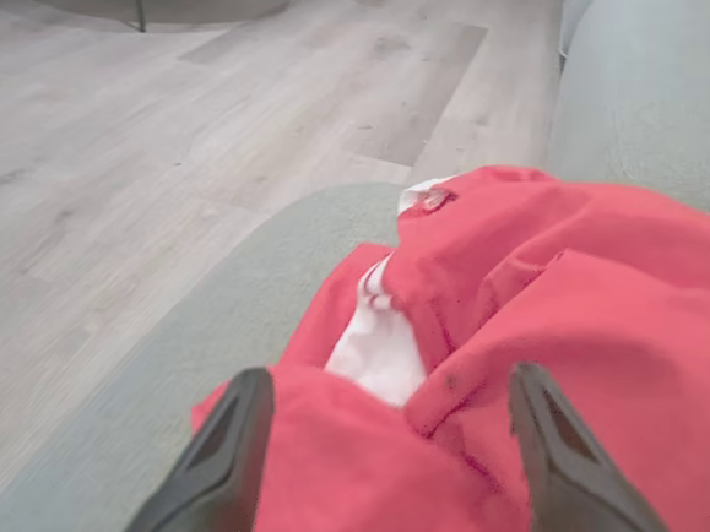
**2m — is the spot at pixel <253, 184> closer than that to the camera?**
Yes.

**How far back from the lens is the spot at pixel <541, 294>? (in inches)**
7.5in.

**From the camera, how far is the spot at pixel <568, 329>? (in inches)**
6.9in.

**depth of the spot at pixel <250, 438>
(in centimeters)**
8.8cm.

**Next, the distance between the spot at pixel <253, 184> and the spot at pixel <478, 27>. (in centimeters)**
144.2cm.

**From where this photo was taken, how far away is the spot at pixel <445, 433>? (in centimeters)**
20.3cm.

